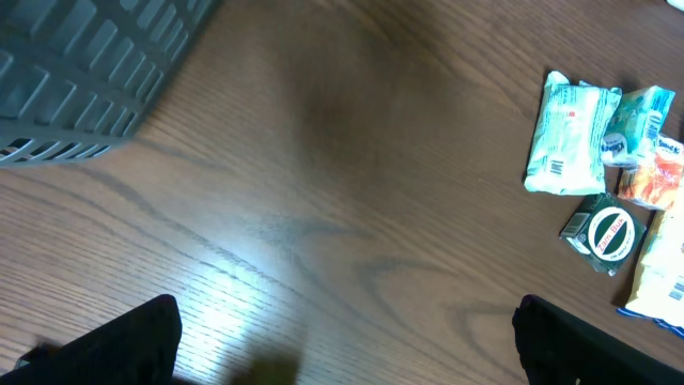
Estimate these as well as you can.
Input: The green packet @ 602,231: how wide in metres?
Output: 0.069 meters
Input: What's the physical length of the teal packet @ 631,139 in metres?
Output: Around 0.077 meters long.
